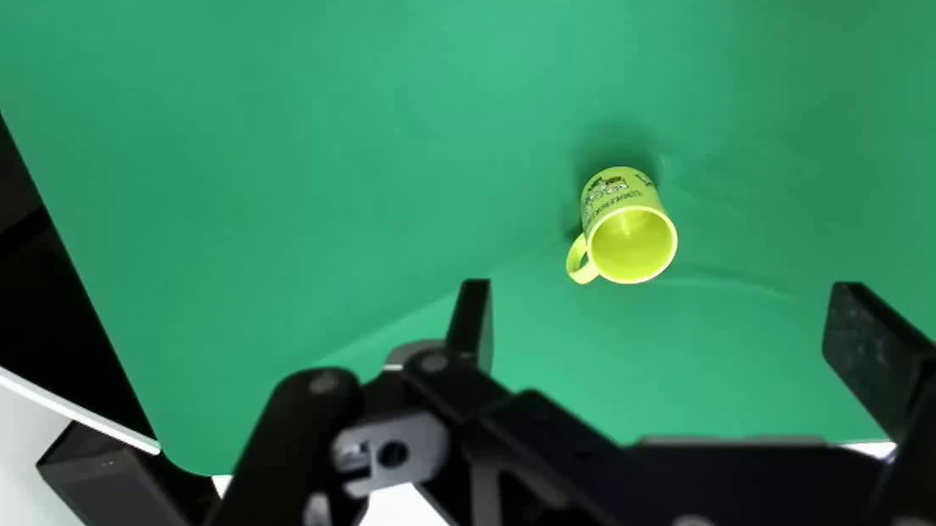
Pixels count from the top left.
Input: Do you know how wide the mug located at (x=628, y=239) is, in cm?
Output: Maybe 9.2cm.
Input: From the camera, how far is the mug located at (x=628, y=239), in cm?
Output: Somewhere near 66.0cm.
